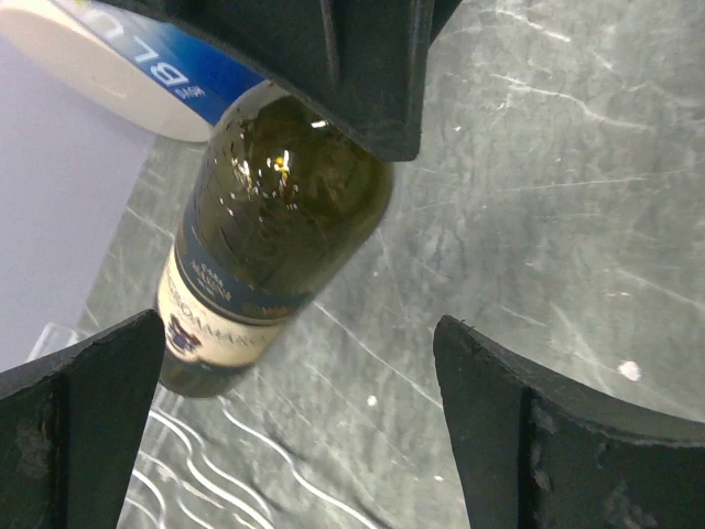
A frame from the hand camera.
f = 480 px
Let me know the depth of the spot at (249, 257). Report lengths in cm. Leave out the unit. 18.1
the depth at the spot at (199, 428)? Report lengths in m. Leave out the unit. 0.422
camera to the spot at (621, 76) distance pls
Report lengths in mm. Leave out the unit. 331
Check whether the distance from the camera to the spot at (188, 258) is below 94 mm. no
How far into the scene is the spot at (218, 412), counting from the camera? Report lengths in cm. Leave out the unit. 41.7
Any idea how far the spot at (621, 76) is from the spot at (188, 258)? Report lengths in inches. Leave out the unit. 12.1
